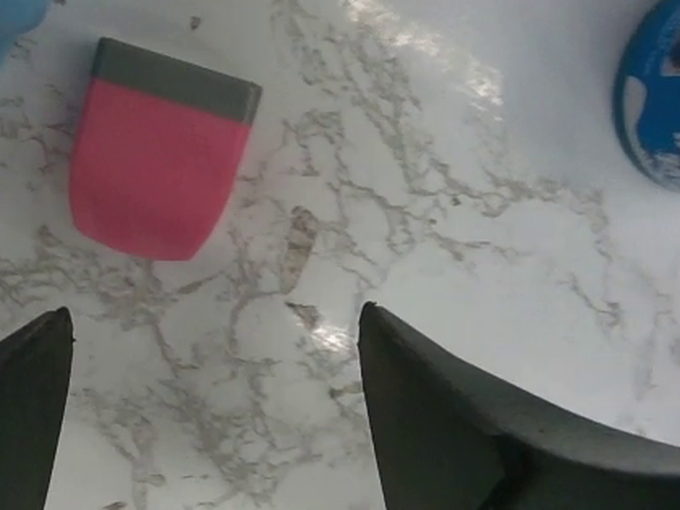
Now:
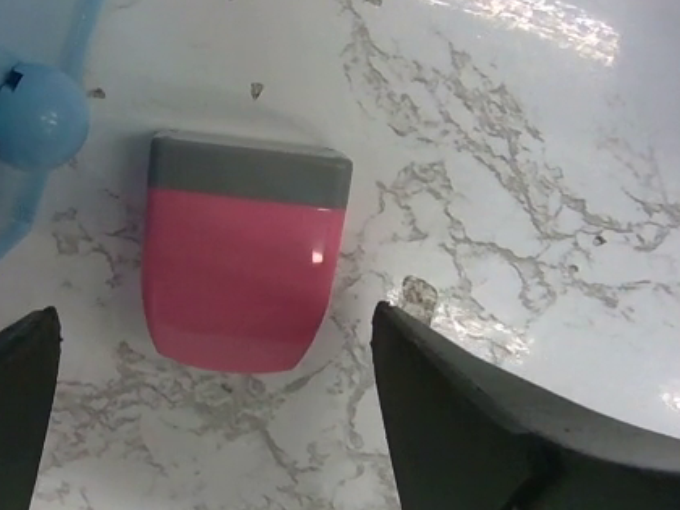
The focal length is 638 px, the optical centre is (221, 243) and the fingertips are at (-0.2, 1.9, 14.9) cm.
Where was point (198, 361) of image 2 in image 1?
[108, 239]
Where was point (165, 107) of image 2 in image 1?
[115, 23]
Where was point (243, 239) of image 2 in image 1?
[163, 136]
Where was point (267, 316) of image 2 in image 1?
[173, 207]
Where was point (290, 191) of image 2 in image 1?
[209, 102]
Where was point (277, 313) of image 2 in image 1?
[181, 208]
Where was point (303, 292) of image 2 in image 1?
[206, 193]
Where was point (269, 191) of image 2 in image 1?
[191, 98]
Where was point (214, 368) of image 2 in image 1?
[119, 249]
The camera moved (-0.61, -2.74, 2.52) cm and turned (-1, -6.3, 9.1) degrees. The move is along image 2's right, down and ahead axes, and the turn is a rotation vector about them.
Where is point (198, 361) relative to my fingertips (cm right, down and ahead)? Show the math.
Same point in image 1: (108, 239)
Lens distortion: small
Corrected for the turn = (108, 239) rotated by (1, 6.3, -9.1) degrees = (179, 240)
Shift in y = 240 - 361 = -121 px
Pixels from centre = 240 - 243 = -3 px
Depth = (focal length * move down - pixels from centre * move ahead) / shift = (638 * (-2.74) - (-3) * 2.52) / (-121) = (-1748.12 - (-7.56)) / (-121) = -1740.56 / (-121) = 14.4 cm
Right of the camera = (x - centre x) * depth / focal length = (198 - 221) * 14.4 / 638 = -0.5 cm
Down from the camera = (y - centre y) * depth / focal length = (361 - 243) * 14.4 / 638 = 2.7 cm
Offset = (right, down, depth) - fingertips = (-0.5, 2.7, 14.4) - (-0.2, 1.9, 14.9) = (-0.3, 0.8, -0.5) cm
Between the fingers? yes
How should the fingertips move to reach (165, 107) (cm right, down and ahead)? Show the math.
Same point in image 1: (115, 23)
Lens distortion: small
Corrected for the turn = (115, 23) rotated by (1, 6.3, -9.1) degrees = (152, 28)
Shift in y = 28 - 107 = -79 px
Pixels from centre = 28 - 243 = -215 px
Depth = (focal length * move down - pixels from centre * move ahead) / shift = (638 * (-2.74) - (-215) * 2.52) / (-79) = (-1748.12 - (-541.8)) / (-79) = -1206.32 / (-79) = 15.3 cm
Right of the camera = (x - centre x) * depth / focal length = (165 - 221) * 15.3 / 638 = -1.3 cm
Down from the camera = (y - centre y) * depth / focal length = (107 - 243) * 15.3 / 638 = -3.3 cm
Offset = (right, down, depth) - fingertips = (-1.3, -3.3, 15.3) - (-0.2, 1.9, 14.9) = (-1.1, -5.2, 0.4) cm
Between the fingers? no
